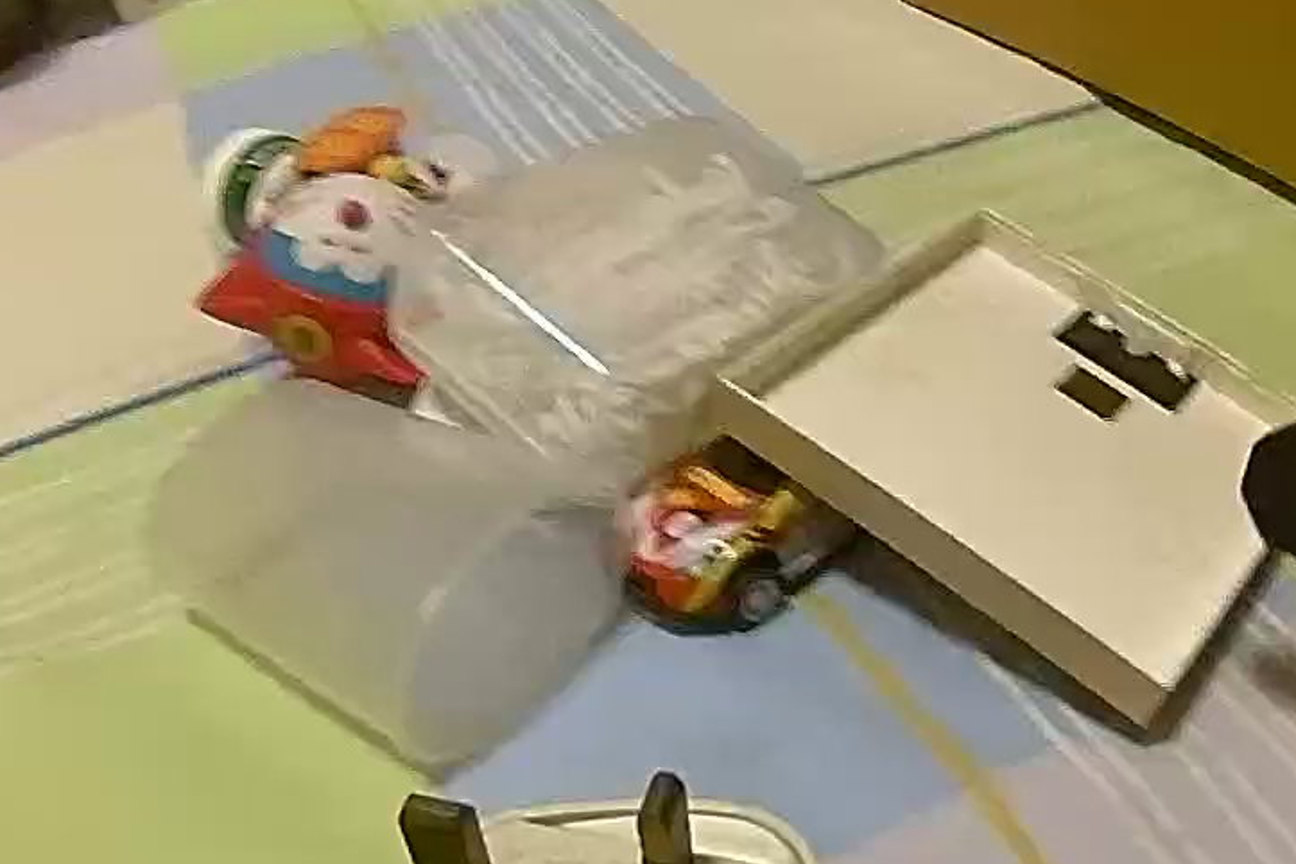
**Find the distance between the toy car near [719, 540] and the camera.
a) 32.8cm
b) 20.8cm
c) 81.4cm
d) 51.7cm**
b

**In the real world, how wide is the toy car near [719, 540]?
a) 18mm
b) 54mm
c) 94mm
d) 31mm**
d

